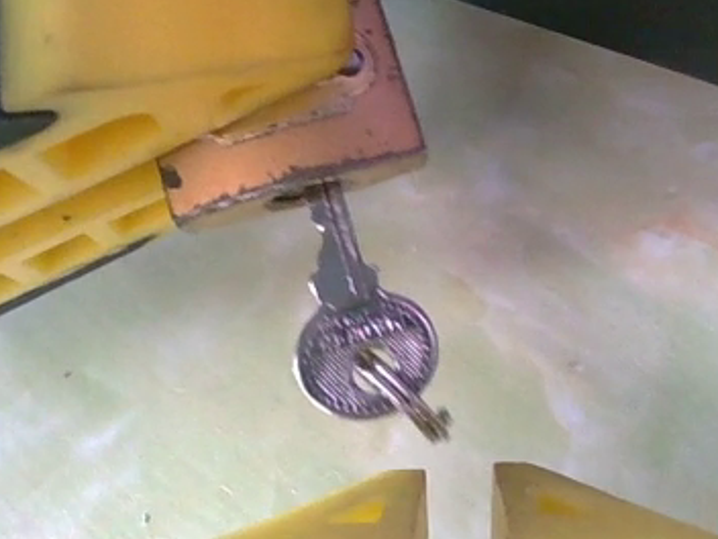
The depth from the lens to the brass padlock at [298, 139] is 9 cm.
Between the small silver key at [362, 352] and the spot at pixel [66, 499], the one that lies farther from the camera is the spot at pixel [66, 499].
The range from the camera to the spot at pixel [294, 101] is 9 cm.
